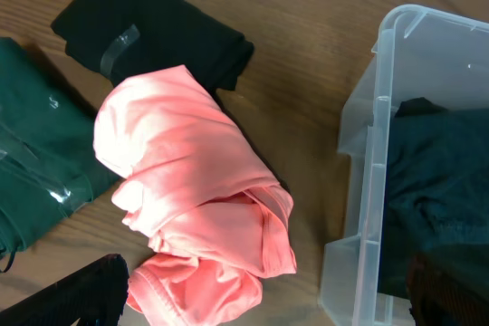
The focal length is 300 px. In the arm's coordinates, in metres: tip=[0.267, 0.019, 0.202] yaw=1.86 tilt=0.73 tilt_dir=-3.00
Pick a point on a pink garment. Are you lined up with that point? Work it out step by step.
Pink garment: pixel (207, 203)
Where the gripper would land if it went straight down: (236, 252)
Error right in the image ≈ -0.025 m
Error up in the image ≈ 0.040 m
Image right, in the arm's axes = (cos(yaw), sin(yaw)) = (cos(1.86), sin(1.86)) = (-0.285, 0.958)
Image up, in the arm's axes = (-sin(yaw), cos(yaw)) = (-0.958, -0.285)
Move = error right × image right + error up × image up = -0.025 × (-0.285, 0.958) + 0.040 × (-0.958, -0.285) = (-0.031, -0.035) m
New position = tip + move = (0.267, 0.019) + (-0.031, -0.035) = (0.236, -0.016) m
Distance to move = √((-0.031)² + (-0.035)²) = 0.047 m
Lined up (within 0.02 m)? 0.047 ≥ 0.02, so no
